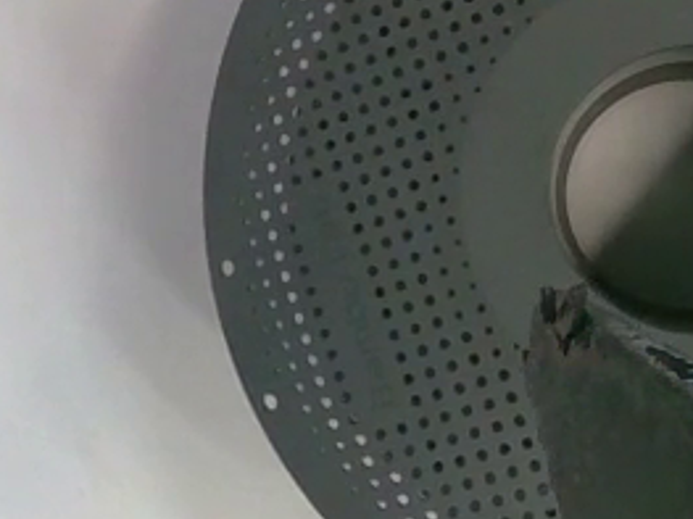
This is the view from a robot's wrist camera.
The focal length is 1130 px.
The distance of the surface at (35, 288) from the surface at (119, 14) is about 8.4 cm.
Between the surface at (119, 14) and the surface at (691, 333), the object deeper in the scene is the surface at (119, 14).
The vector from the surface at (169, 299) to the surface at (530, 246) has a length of 12.5 cm.
